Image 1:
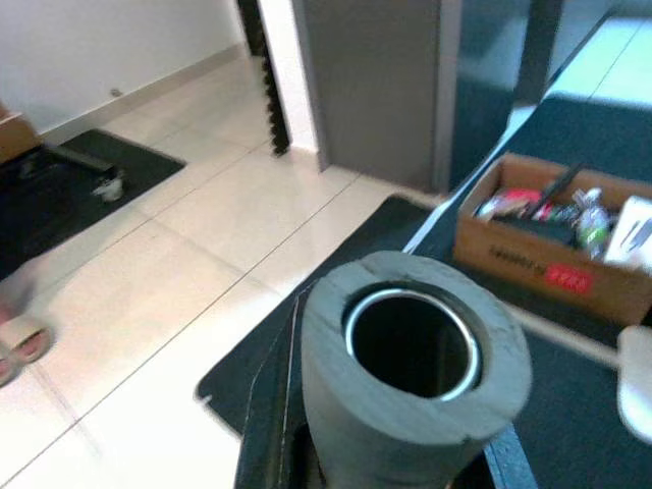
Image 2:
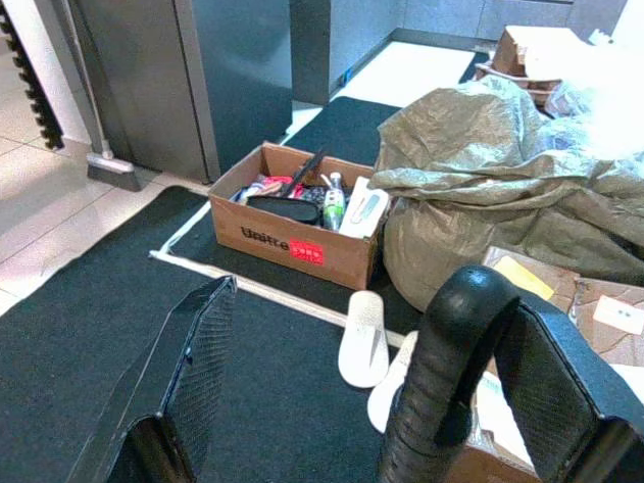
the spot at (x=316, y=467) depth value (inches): 29.9
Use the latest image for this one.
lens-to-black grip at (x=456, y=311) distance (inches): 3.8
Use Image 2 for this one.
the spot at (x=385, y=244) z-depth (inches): 40.0
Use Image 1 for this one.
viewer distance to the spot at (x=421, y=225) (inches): 51.2
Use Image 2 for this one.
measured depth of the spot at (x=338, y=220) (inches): 45.1
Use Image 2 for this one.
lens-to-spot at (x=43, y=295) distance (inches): 41.4
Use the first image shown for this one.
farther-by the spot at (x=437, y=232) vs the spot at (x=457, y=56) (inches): 7.8
